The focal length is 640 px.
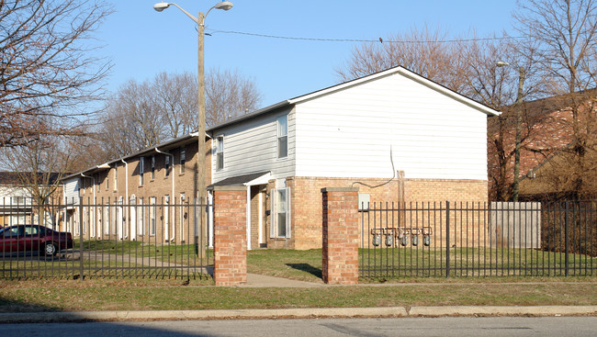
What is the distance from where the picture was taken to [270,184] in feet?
81.0

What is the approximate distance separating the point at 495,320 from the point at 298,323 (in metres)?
3.18

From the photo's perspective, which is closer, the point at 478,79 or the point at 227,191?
the point at 227,191

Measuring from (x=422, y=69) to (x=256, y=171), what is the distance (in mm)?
17604

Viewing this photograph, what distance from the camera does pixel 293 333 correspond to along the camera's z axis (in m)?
8.91

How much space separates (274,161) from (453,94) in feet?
24.4

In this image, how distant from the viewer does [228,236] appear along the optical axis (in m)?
13.0

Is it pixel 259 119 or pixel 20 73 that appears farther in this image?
pixel 259 119

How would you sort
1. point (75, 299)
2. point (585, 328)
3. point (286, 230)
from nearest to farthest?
point (585, 328)
point (75, 299)
point (286, 230)

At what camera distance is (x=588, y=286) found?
13297 millimetres

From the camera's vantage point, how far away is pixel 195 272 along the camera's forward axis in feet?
48.4

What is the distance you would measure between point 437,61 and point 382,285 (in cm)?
2811

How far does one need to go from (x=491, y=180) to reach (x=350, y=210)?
76.1ft

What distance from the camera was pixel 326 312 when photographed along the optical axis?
10500mm

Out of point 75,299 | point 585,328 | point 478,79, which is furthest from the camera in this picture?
point 478,79

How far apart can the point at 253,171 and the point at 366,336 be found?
17872 millimetres

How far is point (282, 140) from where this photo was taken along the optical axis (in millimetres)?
24125

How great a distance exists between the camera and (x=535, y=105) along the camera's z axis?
30.0m

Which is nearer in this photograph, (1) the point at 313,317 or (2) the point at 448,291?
(1) the point at 313,317

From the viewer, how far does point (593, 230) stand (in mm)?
23125

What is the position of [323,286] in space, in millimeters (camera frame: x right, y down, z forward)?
(513, 2408, 12953)

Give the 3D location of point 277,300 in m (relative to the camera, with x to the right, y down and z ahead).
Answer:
(-0.37, 2.36, 11.37)

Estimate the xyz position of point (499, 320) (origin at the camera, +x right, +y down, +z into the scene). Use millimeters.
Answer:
(3223, 2434, 10234)
